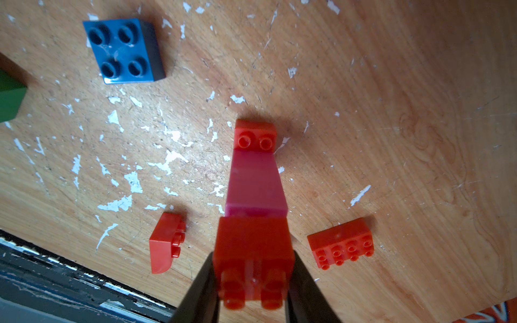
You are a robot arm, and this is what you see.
- If I poke the left side of the blue brick at column 122, row 39, as seen in the image, does it move closer to the red studded plastic brick at column 345, row 241?
= yes
- After a quarter turn clockwise, is the red studded plastic brick at column 345, row 241 below or above the blue brick at column 122, row 39?
= below
- Ranked by vertical place in the image, with rank 1 nearest the top edge, which of the red studded plastic brick at column 345, row 241 or the blue brick at column 122, row 39 has the higher-numbered rank?
= the red studded plastic brick
- Pulled directly away from the camera, would the red studded plastic brick at column 345, row 241 lead the way ahead of the blue brick at column 122, row 39?
= yes
